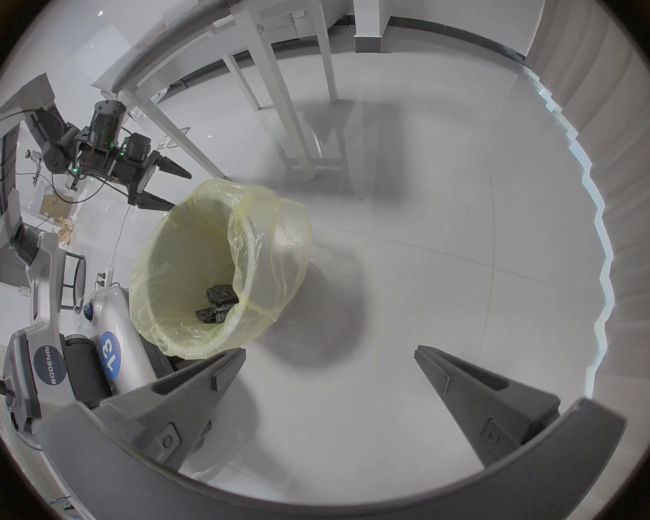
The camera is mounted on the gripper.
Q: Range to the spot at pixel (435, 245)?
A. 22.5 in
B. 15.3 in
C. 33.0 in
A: B
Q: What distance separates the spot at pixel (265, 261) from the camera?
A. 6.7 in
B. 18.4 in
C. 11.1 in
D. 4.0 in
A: A
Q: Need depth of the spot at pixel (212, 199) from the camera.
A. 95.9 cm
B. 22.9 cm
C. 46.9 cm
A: B
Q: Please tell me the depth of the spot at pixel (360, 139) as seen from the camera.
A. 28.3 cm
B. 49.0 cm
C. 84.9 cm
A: B
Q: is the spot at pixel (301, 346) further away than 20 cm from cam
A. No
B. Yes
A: B
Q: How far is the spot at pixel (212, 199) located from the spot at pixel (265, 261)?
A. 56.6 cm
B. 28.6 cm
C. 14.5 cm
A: C
